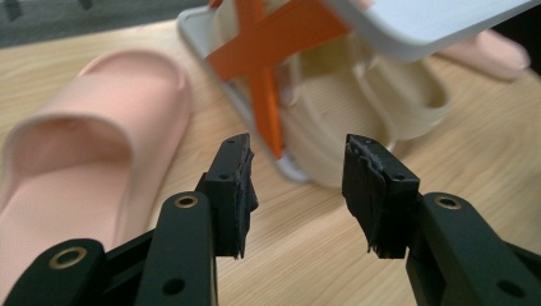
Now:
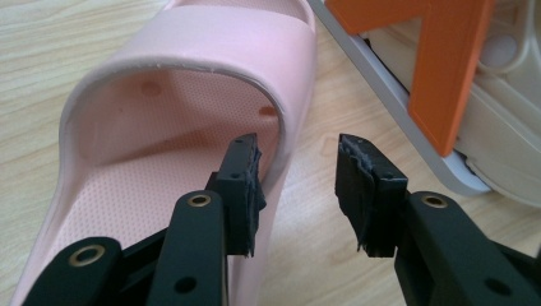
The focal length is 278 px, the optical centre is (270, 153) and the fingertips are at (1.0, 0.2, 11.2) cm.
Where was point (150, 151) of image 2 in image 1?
[67, 165]
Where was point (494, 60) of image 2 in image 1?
[285, 99]
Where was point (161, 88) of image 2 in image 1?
[76, 125]
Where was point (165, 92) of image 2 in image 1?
[79, 128]
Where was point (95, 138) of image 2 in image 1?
[26, 158]
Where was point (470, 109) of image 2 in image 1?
[284, 128]
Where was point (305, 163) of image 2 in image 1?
[182, 169]
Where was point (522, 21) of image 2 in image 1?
[290, 77]
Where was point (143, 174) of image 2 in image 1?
[60, 179]
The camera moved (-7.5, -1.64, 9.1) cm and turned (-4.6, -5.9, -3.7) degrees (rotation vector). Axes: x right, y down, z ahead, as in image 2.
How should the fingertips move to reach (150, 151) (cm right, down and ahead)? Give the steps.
Match in image 1: (67, 165)
Lens distortion: too large to triangulate
Estimated depth ≈ 13.7 cm
Right of the camera = (x - centre x) * depth / focal length = (150 - 270) * 13.7 / 278 = -5.9 cm
Down from the camera = (y - centre y) * depth / focal length = (151 - 153) * 13.7 / 278 = -0.1 cm
Offset = (right, down, depth) - fingertips = (-5.9, -0.1, 13.7) - (1.0, 0.2, 11.2) = (-6.9, -0.3, 2.5) cm
Between the fingers? no
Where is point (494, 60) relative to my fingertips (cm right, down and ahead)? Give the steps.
Match in image 1: (285, 99)
Lens distortion: small
Without the rotation = (285, 99) rotated by (4.6, 5.9, 3.7) degrees = (319, 77)
Disparity in x = 319 - 494 = -175 px
Pixels from centre = 319 - 270 = 49 px
Depth = (focal length * move right - pixels from centre * move ahead) / disparity = (278 * (-7.5) - 49 * 9.1) / (-175) = (-2085 - 445.9) / (-175) = -2530.9 / (-175) = 14.5 cm
Right of the camera = (x - centre x) * depth / focal length = (494 - 270) * 14.5 / 278 = 11.7 cm
Down from the camera = (y - centre y) * depth / focal length = (60 - 153) * 14.5 / 278 = -4.9 cm
Offset = (right, down, depth) - fingertips = (11.7, -4.9, 14.5) - (1.0, 0.2, 11.2) = (10.7, -5.1, 3.3) cm
Between the fingers? no
